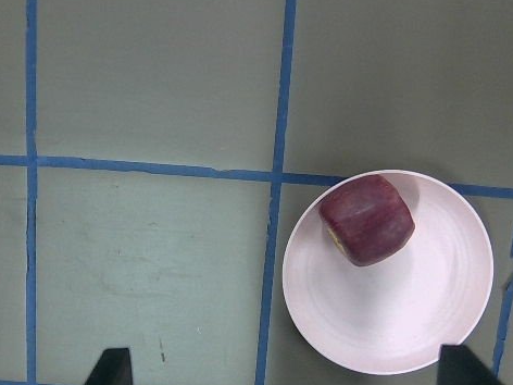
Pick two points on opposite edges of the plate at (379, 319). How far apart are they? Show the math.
Actual size ~ 19.4 cm
Edge pixels: (302, 333), (472, 209)
Apparent size = sqrt((472 - 302)**2 + (333 - 209)**2) = 210 px
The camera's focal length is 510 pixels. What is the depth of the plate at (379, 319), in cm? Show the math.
Depth = focal length * actual size / apparent size = 510 * 19.4 / 210 = 47.1 cm
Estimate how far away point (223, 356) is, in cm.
52.0
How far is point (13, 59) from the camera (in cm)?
47.4
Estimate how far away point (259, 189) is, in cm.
49.0
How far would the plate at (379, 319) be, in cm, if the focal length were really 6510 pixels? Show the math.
Depth = focal length * actual size / apparent size = 6510 * 19.4 / 210 = 601.4 cm
